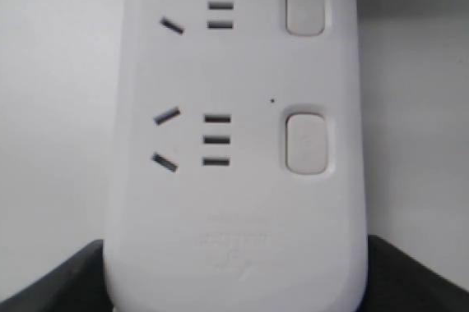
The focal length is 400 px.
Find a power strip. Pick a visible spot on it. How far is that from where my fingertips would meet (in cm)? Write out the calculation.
Where the fingertips would meet: at (236, 283), depth ≈ 12.0 cm
Power strip: at (236, 231), depth ≈ 10.4 cm
Ahead = object depth - fingertip depth = 10.4 - 12.0 = -1.6 cm
Right of the fingertips ≈ 0.0 cm
Down from the fingertips ≈ -1.7 cm
Straight-line distance = √(ahead² + right² + down²) = √((-1.6)² + 0.0² + (-1.7)²) = 2.3 cm
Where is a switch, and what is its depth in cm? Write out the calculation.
Position in the image: (308, 144)
Opposite edges: (307, 114), (307, 174)
Size in the image = 174 - 114 = 60 px
Real size ≈ 1.7 cm
Depth = focal length · real size / size in the image = 400 · 1.7 / 60 = 11.3 cm
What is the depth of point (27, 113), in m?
0.146
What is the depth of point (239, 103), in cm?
11.2
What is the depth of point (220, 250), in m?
0.103
